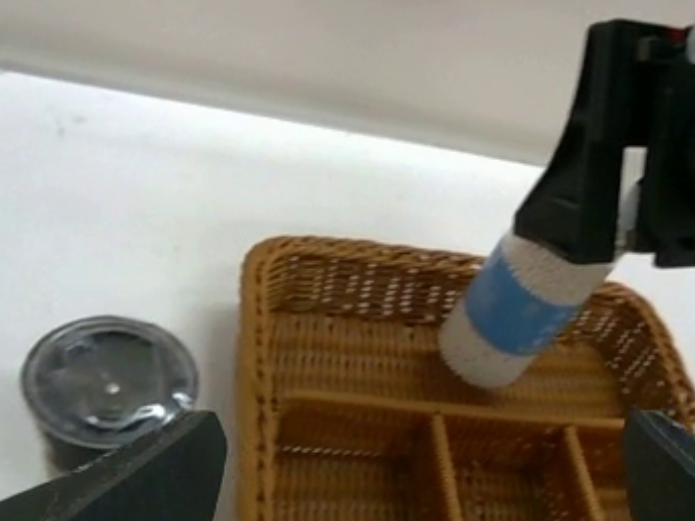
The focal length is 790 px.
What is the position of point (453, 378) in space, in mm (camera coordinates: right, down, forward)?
(71, 79, 516)

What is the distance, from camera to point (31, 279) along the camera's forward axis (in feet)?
1.638

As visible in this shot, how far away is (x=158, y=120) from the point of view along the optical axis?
25.45 inches

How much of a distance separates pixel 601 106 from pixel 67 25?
0.481 m

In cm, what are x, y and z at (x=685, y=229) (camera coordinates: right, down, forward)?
(14.4, -1.4, 32.3)

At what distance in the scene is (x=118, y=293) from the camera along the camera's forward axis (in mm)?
508

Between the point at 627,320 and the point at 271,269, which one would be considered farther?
the point at 627,320

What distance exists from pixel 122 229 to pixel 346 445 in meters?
0.223

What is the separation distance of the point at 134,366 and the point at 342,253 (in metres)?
0.208

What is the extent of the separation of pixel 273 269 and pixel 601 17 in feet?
1.297

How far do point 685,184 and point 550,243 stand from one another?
0.257 ft

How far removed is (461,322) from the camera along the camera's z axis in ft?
1.518

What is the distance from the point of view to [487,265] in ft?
1.445

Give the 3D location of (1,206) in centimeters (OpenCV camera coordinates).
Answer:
(-21.9, -3.2, 53.7)

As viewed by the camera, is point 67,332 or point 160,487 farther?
point 67,332

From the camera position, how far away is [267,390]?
0.407 m

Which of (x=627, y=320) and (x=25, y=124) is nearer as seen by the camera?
(x=627, y=320)

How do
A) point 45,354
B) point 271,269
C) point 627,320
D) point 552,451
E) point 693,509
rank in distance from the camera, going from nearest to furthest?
1. point 693,509
2. point 45,354
3. point 552,451
4. point 271,269
5. point 627,320

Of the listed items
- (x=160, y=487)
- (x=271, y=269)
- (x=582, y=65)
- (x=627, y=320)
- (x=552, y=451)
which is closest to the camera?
(x=160, y=487)

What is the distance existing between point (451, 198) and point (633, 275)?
17.4 cm

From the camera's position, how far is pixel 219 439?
0.497 ft

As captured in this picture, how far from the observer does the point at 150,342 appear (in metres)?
0.321

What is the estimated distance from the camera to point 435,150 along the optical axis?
724 mm
